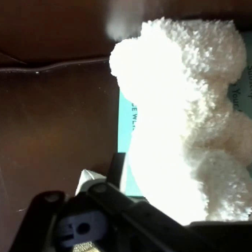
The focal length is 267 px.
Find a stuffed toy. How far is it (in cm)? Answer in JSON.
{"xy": [187, 123], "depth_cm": 18.0}
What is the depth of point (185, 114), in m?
0.18
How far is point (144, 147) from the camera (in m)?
0.18
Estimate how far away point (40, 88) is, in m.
0.30
